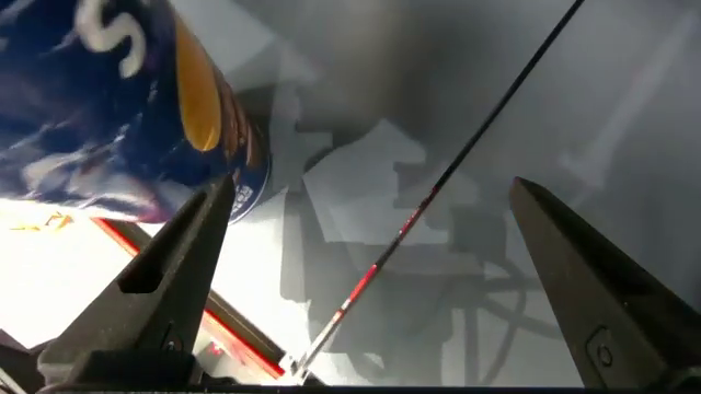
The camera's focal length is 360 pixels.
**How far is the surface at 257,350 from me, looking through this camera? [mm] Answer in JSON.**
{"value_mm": 180}

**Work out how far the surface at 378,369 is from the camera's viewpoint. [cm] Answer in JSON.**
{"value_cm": 17.4}

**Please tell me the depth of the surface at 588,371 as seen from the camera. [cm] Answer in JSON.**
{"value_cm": 8.2}

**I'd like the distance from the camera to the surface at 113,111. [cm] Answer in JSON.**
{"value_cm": 7.8}

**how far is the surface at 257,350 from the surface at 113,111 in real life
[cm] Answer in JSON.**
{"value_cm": 14.1}

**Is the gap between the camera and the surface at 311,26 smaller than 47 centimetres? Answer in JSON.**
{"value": true}

